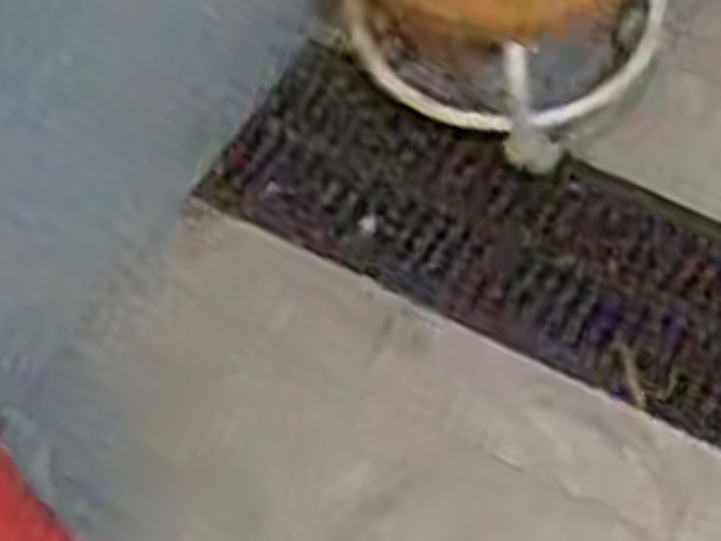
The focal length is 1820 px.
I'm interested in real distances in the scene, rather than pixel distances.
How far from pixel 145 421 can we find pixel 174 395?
0.113 ft

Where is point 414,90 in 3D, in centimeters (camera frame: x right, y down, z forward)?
(5.1, -16.5, 169.7)

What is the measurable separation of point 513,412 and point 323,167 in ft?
0.934

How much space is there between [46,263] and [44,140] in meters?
0.107

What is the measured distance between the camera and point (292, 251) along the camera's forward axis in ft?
5.517

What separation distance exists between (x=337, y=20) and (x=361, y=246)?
0.678 feet

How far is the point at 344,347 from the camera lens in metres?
1.664

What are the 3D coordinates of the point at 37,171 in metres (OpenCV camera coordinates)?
(-0.264, -0.080, 1.578)

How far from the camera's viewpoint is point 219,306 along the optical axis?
1.681 meters

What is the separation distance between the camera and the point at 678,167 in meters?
1.777

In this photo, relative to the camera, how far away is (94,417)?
165.6 centimetres

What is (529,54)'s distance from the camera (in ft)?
5.288

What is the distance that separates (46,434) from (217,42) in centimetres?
37.0

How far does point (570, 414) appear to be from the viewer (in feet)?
5.391

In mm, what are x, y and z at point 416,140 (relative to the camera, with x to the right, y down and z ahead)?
(53, -120, 1709)

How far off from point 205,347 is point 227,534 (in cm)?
17.1

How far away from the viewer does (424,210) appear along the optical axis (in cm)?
171.7

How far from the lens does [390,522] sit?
1649 mm
